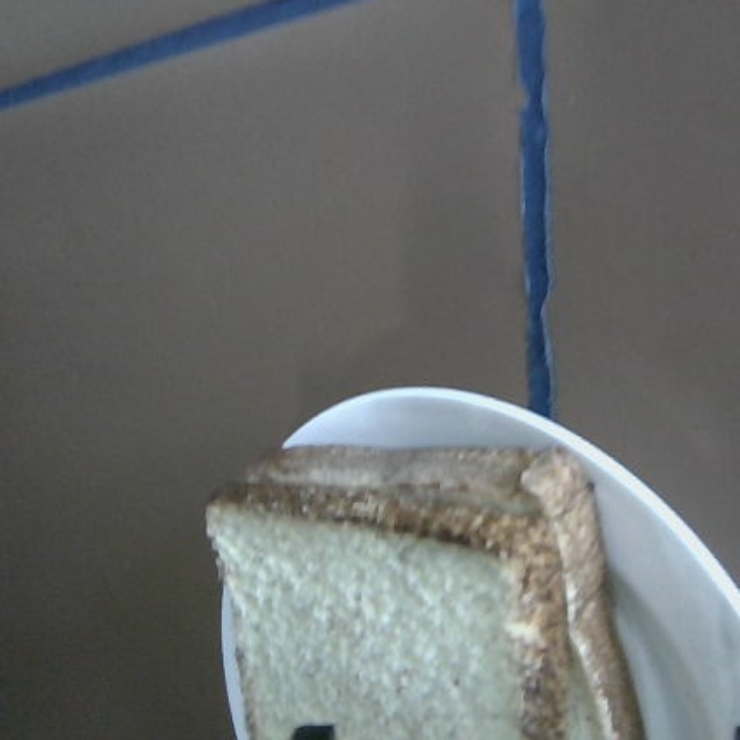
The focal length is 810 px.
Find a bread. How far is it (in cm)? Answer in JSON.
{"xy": [416, 592], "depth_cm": 19.0}
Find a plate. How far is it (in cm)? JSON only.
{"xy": [711, 678], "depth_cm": 19.0}
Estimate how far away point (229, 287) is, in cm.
31.8
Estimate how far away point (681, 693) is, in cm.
20.0
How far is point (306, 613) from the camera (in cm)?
21.2
